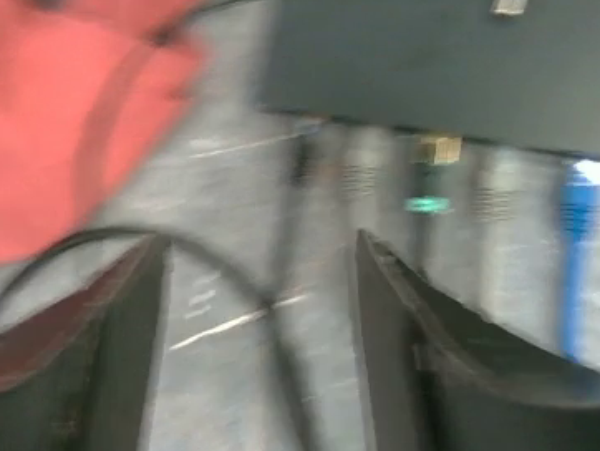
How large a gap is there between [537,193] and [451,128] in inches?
2.00

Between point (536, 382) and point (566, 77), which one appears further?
point (566, 77)

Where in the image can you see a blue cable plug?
[575, 204]

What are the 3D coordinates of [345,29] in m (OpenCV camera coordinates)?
(0.021, -0.089, 0.288)

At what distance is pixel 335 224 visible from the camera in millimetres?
311

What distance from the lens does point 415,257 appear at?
0.30m

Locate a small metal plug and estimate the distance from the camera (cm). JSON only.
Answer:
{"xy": [509, 4], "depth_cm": 27.3}

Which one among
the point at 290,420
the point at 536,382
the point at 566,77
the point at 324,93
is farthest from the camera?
the point at 290,420

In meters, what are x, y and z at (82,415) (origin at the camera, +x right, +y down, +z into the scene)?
(-0.027, 0.024, 0.082)

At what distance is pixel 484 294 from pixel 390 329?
7.78 inches

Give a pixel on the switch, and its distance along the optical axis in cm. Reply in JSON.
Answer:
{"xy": [463, 30], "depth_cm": 27.7}

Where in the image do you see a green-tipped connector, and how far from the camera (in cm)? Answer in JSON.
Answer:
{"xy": [430, 204], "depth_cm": 28.8}

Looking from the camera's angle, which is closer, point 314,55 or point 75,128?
point 314,55

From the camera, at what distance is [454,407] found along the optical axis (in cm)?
7.3

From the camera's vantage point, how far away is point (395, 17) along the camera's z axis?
0.28m

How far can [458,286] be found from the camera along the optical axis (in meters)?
0.30

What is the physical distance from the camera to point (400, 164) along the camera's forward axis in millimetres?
305

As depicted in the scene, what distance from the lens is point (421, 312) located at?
0.10 metres

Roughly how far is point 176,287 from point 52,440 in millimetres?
259

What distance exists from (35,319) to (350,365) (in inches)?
8.89

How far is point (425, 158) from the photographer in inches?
11.71
